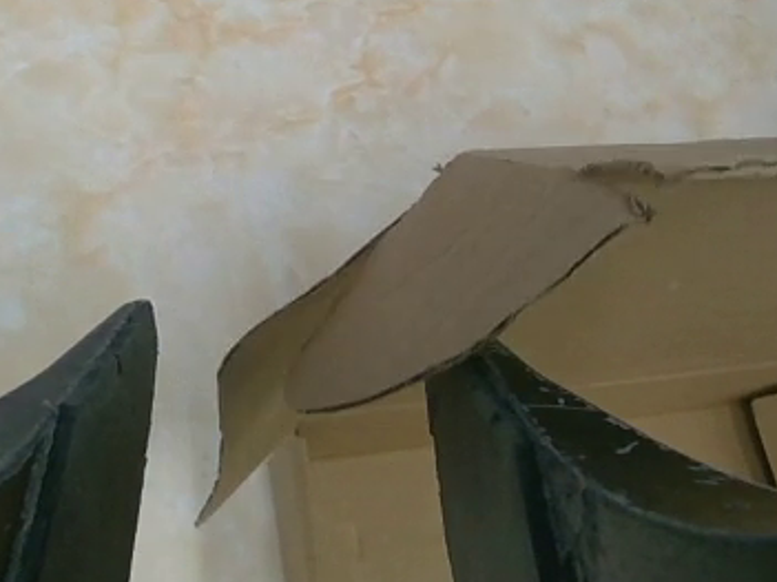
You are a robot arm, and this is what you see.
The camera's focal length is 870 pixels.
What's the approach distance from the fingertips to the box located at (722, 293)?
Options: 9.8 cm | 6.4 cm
6.4 cm

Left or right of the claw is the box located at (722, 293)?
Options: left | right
right

